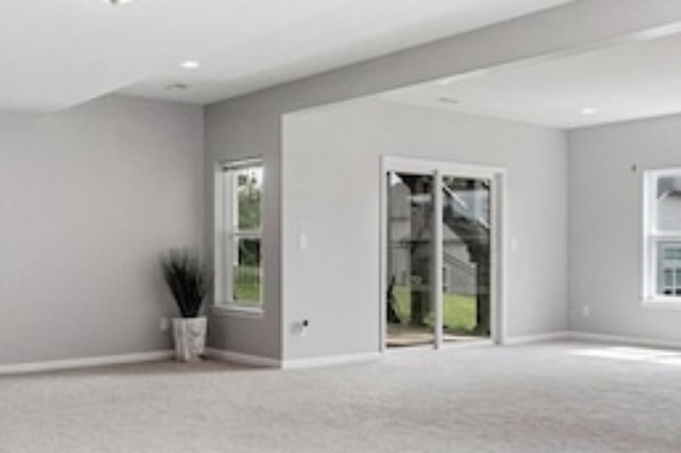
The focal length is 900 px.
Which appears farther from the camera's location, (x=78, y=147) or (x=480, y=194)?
(x=480, y=194)

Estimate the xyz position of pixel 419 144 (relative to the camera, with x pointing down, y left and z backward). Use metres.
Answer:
(-0.82, -0.81, -9.04)

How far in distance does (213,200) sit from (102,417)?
11.5 ft

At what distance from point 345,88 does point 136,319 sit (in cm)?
306

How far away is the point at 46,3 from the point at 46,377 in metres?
3.85

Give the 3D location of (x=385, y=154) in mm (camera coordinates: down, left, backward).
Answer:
(-690, -446, -8739)

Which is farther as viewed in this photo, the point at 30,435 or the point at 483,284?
the point at 483,284

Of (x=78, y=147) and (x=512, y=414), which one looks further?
(x=78, y=147)

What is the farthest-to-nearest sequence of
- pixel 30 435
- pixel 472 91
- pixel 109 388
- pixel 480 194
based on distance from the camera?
pixel 480 194 → pixel 472 91 → pixel 109 388 → pixel 30 435

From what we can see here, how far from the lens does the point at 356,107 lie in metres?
8.43

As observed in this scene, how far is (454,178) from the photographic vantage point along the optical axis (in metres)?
9.45

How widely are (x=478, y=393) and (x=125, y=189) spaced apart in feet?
12.8

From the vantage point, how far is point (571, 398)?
6.17 m

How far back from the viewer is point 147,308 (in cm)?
854

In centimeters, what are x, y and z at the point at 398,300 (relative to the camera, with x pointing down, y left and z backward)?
(76, -60, -909)

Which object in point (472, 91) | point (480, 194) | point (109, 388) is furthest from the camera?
point (480, 194)

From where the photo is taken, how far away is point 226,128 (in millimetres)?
8652

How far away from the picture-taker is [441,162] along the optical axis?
9214 millimetres

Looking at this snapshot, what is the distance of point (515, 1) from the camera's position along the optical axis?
17.0 feet

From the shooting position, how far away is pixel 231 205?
886 centimetres

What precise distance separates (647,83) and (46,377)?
5598 mm

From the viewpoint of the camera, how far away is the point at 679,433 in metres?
4.96

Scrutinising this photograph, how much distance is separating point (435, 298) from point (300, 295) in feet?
5.84
